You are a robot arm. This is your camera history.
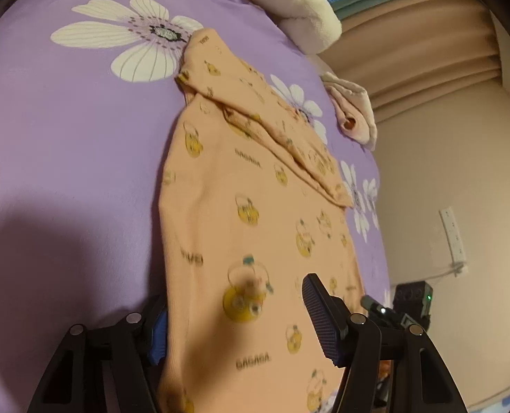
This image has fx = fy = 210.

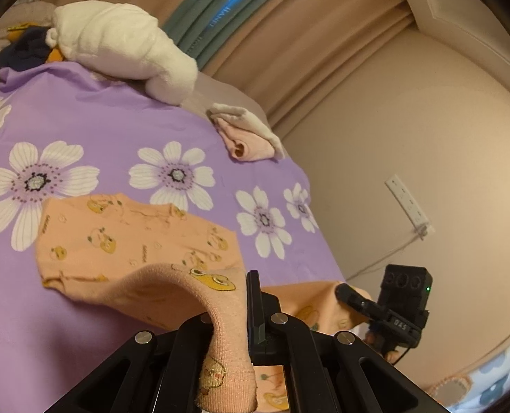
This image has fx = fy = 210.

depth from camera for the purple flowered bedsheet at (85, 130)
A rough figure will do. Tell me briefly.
Depth: 36 centimetres.
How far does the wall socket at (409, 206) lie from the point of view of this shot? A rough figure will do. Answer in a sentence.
It's 98 centimetres away.
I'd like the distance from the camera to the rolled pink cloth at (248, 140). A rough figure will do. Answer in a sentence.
Its depth is about 69 centimetres.
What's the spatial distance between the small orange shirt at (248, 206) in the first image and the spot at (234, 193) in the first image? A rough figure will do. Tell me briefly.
Approximately 2 centimetres.
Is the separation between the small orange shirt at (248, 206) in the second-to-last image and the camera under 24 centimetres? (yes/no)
yes
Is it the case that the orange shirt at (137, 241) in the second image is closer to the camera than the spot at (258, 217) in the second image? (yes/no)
yes
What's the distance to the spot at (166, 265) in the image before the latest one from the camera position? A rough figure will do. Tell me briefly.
Roughly 10 centimetres from the viewpoint.
